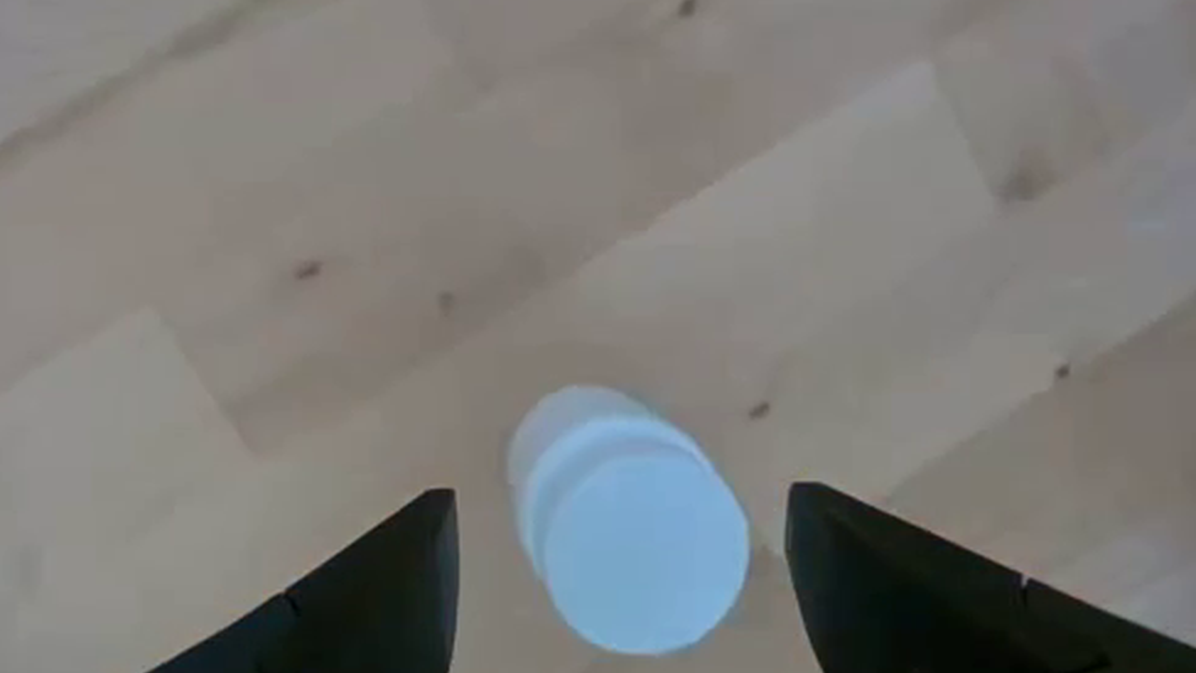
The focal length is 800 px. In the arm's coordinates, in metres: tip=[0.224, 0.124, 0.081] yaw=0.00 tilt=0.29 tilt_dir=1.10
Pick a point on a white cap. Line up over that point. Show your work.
White cap: at (627, 507)
Going straight down, the gripper lands at: (578, 464)
Gap right in the picture: about 0.007 m
Gap up in the picture: about -0.007 m
Picture right, in the arm's axes = (cos(yaw), sin(yaw)) = (cos(0.00), sin(0.00)) = (1.000, 0.000)
Picture up, in the arm's axes = (-sin(yaw), cos(yaw)) = (0.000, 1.000)
Move = gap right * picture right + gap up * picture up = 0.007 * (1.000, 0.000) + (-0.007) * (0.000, 1.000) = (0.007, -0.007) m
Target = tip + move = (0.224, 0.124) + (0.007, -0.007) = (0.231, 0.117) m
Length of the move = sqrt(0.007^2 + (-0.007)^2) = 0.010 m
Lined up to begin with (within 0.02 m)? 0.010 < 0.02, so yes
